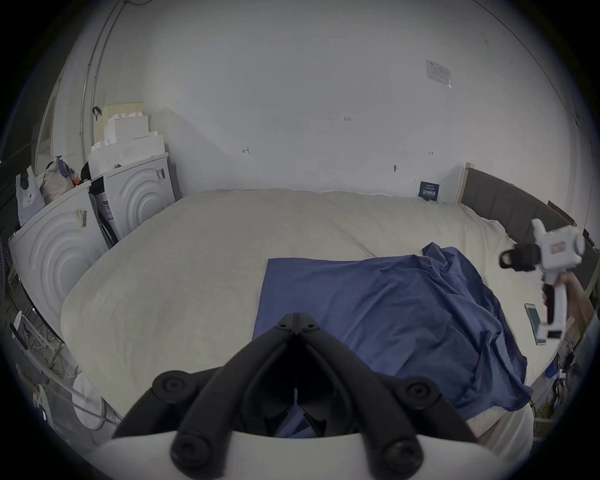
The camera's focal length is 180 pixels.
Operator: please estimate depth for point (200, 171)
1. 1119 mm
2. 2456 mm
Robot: 1.
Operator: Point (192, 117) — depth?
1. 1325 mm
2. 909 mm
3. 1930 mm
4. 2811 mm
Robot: 2.
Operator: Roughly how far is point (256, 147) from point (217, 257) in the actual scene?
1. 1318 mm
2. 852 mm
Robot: 2.
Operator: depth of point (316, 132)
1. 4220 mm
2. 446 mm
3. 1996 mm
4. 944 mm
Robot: 4.
